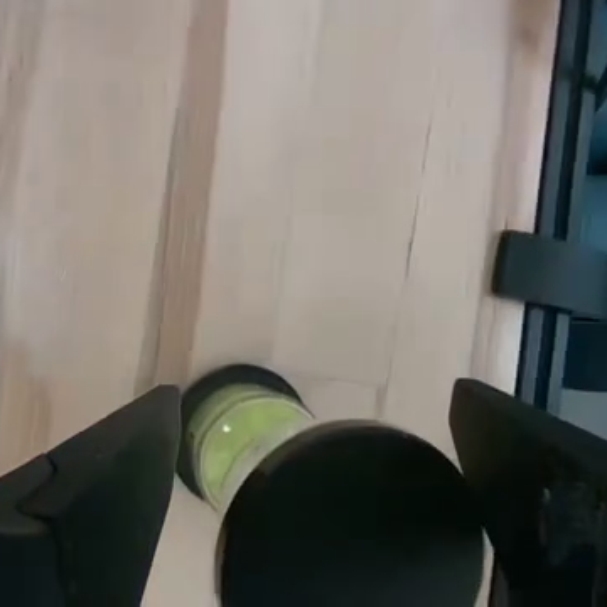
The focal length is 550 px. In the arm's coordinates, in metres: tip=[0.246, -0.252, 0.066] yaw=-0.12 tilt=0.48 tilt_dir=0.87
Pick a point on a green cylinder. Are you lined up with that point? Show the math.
Green cylinder: pixel (233, 432)
Where the gripper would land: (322, 403)
Error right in the image ~ -0.010 m
Error up in the image ~ -0.012 m
Image right, in the arm's axes = (cos(yaw), sin(yaw)) = (cos(-0.12), sin(-0.12)) = (0.993, -0.120)
Image up, in the arm's axes = (-sin(yaw), cos(yaw)) = (0.120, 0.993)
Move = error right * image right + error up * image up = -0.010 * (0.993, -0.120) + (-0.012) * (0.120, 0.993) = (-0.011, -0.011) m
Goal = tip + move = (0.246, -0.252) + (-0.011, -0.011) = (0.235, -0.263) m
Distance to move = sqrt((-0.011)**2 + (-0.011)**2) = 0.016 m
Lined up (within 0.02 m)? 0.016 < 0.02, so yes
